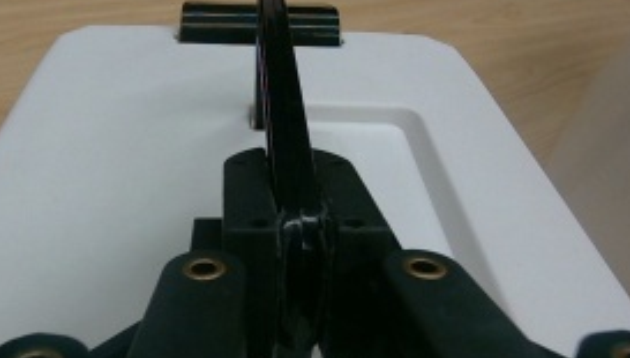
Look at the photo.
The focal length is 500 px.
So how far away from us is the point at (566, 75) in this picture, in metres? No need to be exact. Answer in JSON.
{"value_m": 0.42}
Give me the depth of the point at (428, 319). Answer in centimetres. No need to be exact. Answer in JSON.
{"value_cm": 7}
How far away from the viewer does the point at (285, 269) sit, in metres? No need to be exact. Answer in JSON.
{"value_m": 0.09}
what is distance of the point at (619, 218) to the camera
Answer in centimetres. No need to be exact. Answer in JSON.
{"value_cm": 26}
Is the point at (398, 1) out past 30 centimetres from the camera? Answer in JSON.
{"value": true}
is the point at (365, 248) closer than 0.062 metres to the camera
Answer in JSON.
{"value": false}
